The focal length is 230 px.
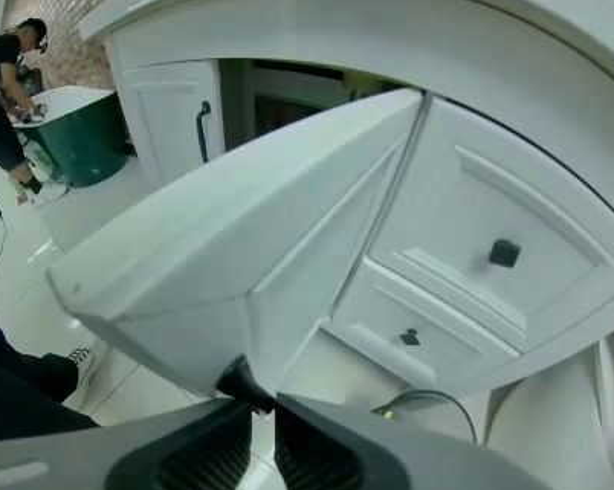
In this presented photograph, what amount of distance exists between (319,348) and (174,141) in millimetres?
650

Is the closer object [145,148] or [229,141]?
[229,141]

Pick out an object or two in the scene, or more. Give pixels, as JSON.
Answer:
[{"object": "small dark door handle", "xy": [234, 380]}]

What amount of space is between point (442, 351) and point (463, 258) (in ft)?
0.656

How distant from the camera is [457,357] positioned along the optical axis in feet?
1.149

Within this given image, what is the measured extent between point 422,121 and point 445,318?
0.270 metres

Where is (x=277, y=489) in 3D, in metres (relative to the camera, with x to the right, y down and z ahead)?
(-0.041, 0.560, 0.359)

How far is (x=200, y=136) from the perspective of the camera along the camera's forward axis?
0.350 m

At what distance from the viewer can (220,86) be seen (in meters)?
0.310

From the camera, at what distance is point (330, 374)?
595 mm

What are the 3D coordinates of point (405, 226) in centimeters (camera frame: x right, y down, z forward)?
(12.3, -2.4, 28.8)

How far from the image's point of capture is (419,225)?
277mm

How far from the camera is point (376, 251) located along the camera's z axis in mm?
333

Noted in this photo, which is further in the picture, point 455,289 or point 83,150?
point 83,150

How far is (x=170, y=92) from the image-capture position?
343 millimetres

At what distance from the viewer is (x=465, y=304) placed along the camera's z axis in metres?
0.294

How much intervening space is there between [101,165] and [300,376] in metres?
1.673

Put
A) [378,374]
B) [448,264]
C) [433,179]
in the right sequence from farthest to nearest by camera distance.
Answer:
[378,374] > [448,264] > [433,179]
